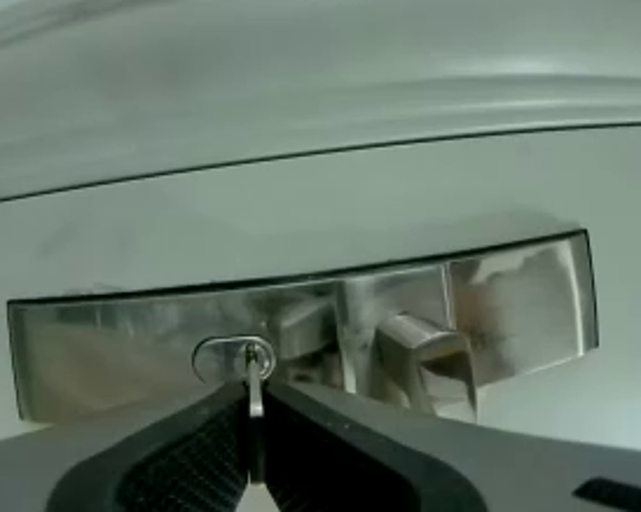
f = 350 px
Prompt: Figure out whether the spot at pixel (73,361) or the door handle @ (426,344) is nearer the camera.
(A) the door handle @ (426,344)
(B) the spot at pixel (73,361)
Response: (A)

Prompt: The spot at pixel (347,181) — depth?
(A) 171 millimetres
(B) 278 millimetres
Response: (A)

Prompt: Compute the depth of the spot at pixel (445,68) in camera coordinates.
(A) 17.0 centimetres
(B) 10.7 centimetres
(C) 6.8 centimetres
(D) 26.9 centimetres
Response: (A)

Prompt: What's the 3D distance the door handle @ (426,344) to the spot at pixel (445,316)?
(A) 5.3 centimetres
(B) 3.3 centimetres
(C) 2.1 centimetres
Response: (A)

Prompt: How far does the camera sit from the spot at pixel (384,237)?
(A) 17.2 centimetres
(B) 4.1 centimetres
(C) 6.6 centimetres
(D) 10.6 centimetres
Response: (A)

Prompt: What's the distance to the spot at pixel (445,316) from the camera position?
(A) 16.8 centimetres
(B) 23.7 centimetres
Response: (A)

